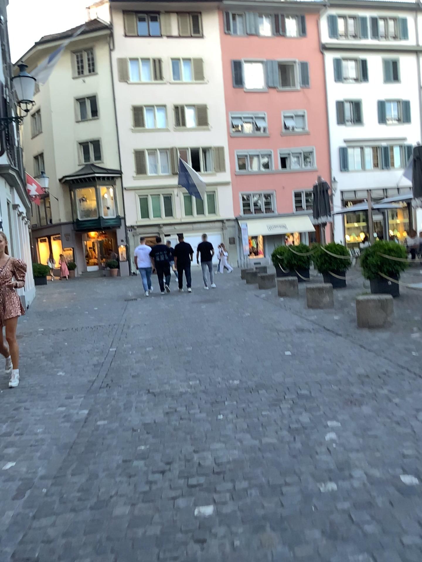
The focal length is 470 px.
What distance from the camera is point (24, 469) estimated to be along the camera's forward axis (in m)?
2.94

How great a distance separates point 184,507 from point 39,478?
1.02 m

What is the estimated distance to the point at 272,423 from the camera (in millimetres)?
3264

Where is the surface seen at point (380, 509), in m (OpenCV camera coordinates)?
(0.78, 1.08, 2.16)

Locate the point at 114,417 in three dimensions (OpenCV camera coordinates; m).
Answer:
(-0.76, 1.13, 3.72)

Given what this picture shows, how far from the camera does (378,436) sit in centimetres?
293

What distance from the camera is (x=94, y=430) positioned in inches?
137

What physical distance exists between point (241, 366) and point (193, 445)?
1.83m

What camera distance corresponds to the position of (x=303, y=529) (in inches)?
81.0

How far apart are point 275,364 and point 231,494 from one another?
246cm

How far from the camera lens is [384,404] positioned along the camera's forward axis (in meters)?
3.48

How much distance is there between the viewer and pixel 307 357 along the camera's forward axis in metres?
4.96

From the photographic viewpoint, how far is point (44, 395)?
14.7 feet

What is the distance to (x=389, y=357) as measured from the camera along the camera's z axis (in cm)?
473

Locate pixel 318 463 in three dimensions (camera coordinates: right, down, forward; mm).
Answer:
(612, 1063, 2641)
